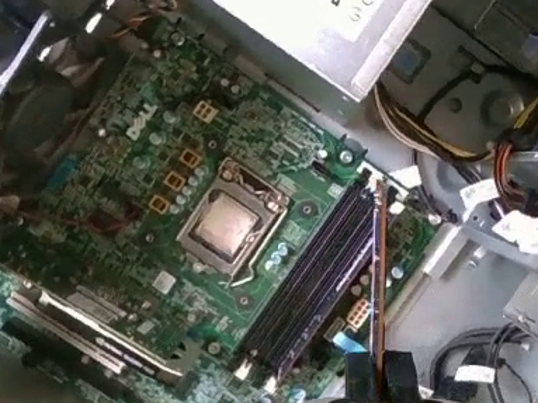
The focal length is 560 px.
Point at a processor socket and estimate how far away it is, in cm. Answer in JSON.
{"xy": [242, 208], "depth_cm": 36.3}
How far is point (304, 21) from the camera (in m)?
0.22
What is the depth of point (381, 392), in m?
0.14
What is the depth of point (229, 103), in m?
0.36
